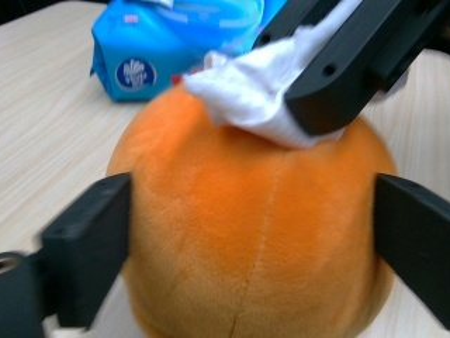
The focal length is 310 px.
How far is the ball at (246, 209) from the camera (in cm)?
8.6
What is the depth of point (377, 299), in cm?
8.8
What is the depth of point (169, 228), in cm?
7.9
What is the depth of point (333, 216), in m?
0.085
